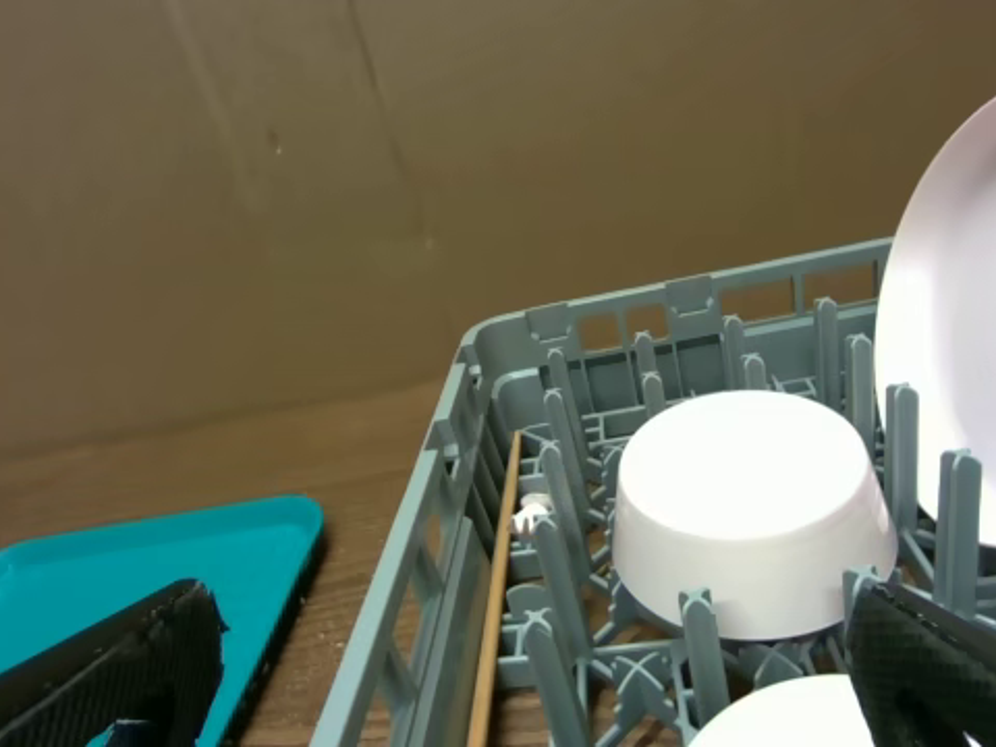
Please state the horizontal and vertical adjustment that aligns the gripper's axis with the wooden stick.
left 2.1 cm, then down 16.9 cm
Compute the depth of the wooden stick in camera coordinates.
29.2 cm
